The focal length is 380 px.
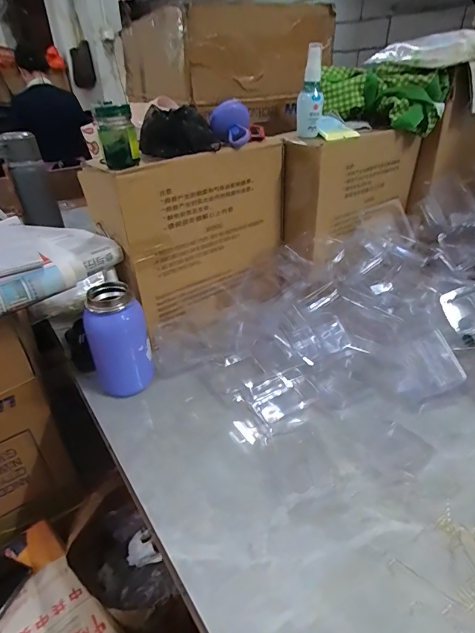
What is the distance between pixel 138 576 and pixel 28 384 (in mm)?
357

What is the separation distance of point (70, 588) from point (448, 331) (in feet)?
2.250

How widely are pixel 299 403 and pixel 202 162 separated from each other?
0.350 metres

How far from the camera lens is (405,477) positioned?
39.9 cm

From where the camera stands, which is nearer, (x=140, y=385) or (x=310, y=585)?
(x=310, y=585)

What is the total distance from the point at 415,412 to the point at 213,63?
2.291 ft

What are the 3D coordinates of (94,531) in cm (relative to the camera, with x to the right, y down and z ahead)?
(-24.9, 37.5, 66.1)

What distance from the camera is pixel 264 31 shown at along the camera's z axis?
72.4cm

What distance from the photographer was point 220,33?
68.7 cm

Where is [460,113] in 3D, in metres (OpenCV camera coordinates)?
(0.403, -0.366, 0.684)

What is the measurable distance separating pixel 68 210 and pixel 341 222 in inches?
38.88

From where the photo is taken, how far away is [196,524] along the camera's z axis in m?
0.364

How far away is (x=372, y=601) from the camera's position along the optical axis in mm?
307

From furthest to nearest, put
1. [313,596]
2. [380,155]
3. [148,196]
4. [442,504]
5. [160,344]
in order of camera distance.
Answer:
[380,155] > [160,344] > [148,196] > [442,504] > [313,596]

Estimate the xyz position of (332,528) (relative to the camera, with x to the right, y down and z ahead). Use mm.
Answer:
(90, 200, 358)

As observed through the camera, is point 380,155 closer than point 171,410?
No

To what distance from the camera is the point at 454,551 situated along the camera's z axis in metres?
0.337

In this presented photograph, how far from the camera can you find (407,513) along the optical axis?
14.48 inches

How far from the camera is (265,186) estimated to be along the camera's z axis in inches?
23.45

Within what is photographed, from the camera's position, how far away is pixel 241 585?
0.320 metres

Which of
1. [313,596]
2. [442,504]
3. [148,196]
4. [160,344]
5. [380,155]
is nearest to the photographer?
[313,596]

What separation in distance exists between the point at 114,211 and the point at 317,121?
349 mm

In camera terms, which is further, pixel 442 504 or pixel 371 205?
pixel 371 205
